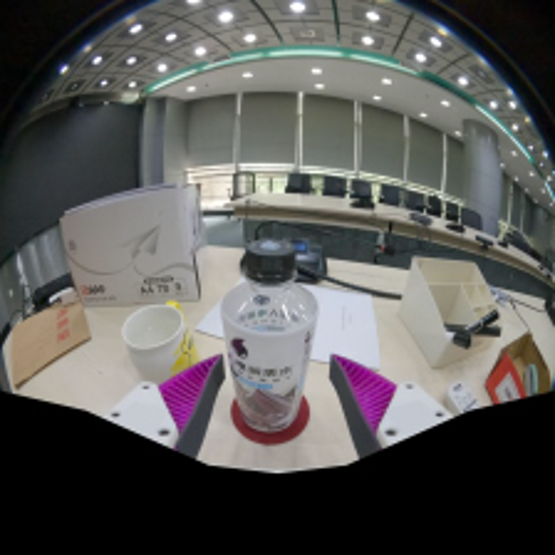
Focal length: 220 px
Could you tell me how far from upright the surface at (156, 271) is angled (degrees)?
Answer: 4
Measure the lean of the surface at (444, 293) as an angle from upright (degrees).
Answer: 3
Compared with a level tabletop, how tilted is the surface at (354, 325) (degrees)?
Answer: 0
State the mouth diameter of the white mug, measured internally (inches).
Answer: 3.0
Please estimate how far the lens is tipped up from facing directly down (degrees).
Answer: 63
